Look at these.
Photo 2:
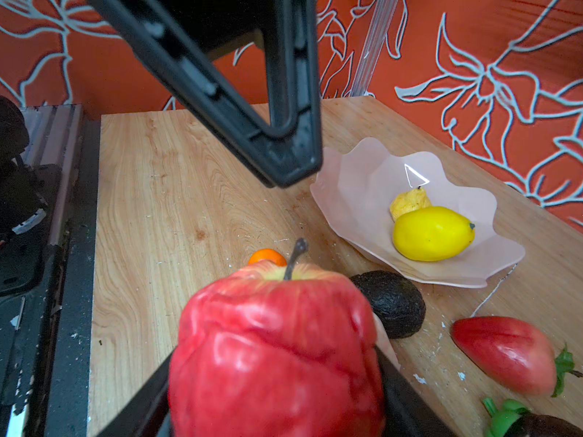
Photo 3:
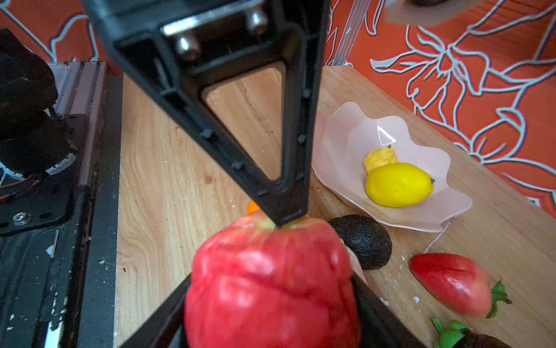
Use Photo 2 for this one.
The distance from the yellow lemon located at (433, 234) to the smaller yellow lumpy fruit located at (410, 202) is 6.5 centimetres.
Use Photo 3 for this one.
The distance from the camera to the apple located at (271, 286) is 6.4 centimetres.
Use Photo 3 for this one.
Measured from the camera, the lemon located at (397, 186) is 27.6 centimetres away.
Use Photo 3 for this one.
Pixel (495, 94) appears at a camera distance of 42.1 centimetres.
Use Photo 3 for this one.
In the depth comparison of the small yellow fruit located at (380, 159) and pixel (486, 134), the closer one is the small yellow fruit located at (380, 159).
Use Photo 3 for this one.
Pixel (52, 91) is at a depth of 22.1 centimetres.
